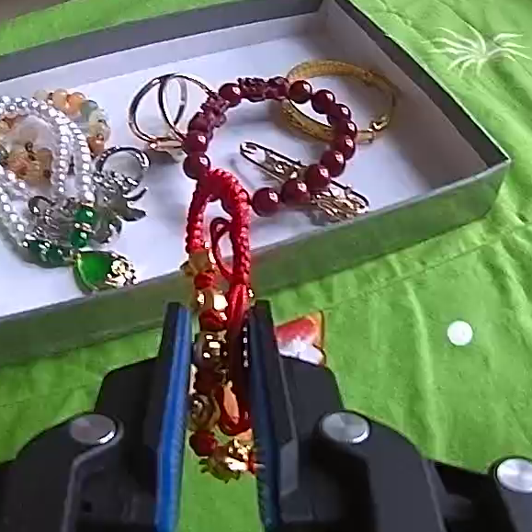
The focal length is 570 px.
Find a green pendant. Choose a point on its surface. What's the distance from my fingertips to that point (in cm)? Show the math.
Where the fingertips would meet: pixel (218, 329), depth ≈ 13.1 cm
Green pendant: pixel (101, 272), depth ≈ 21.2 cm
Forward = object depth − fingertip depth = 21.2 − 13.1 = 8.1 cm
Right of the fingertips ≈ -4.5 cm
Down from the fingertips ≈ 0.0 cm
Distance = √(forward² + right² + down²) = √(8.1² + (-4.5)² + 0.0²) = 9.3 cm
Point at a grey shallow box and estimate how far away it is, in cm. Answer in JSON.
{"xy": [433, 172], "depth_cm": 24.5}
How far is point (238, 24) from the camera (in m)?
0.319
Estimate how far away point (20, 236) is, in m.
0.227
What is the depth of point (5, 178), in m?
0.246
